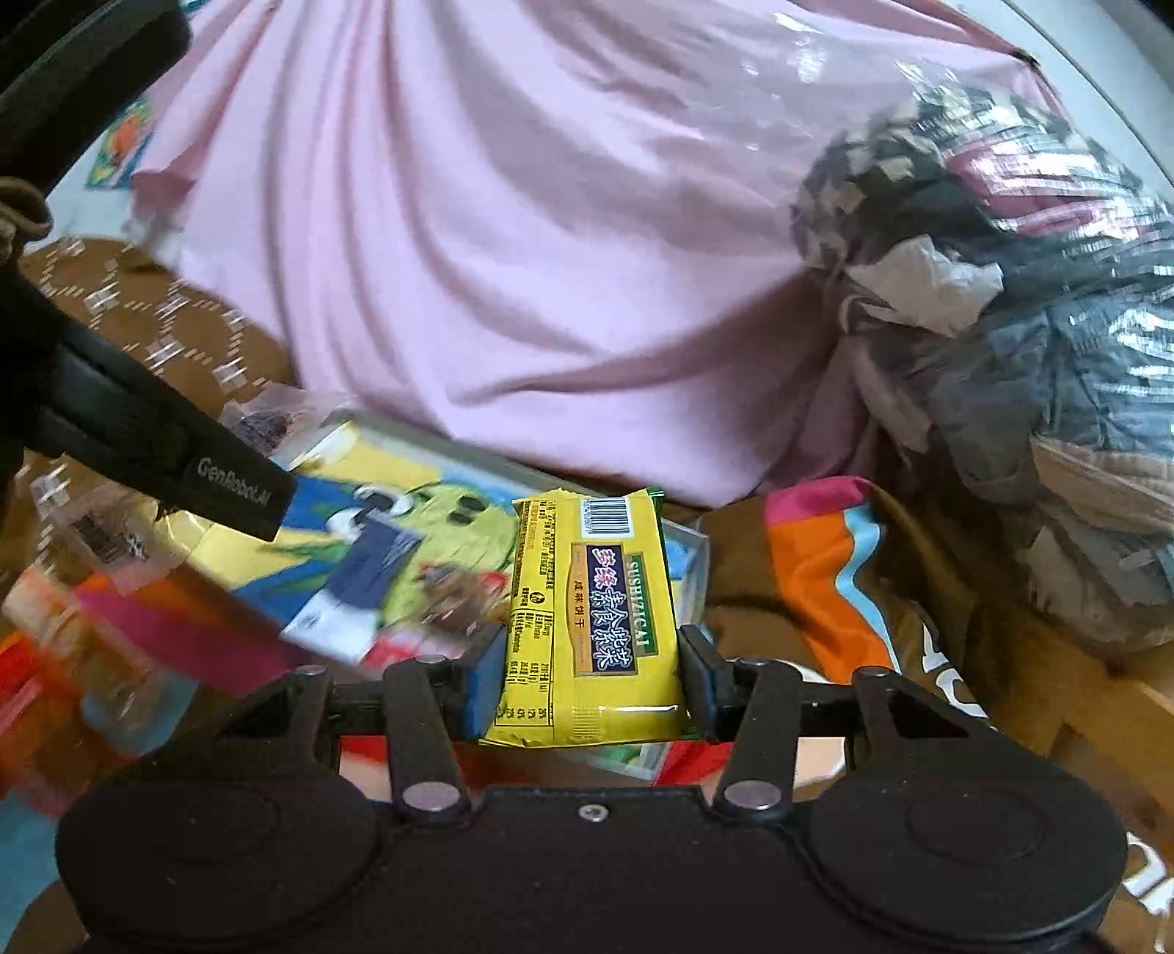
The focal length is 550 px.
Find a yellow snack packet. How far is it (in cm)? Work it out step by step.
Position in the image: (593, 627)
Edge pixels: (510, 618), (673, 618)
Size in the image = 673 - 510 = 163 px
True size ≈ 4.5 cm
Distance = focal length * true size / size in the image = 550 * 4.5 / 163 = 15.2 cm
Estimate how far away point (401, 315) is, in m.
0.492
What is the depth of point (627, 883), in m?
0.042
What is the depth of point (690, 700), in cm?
11.9
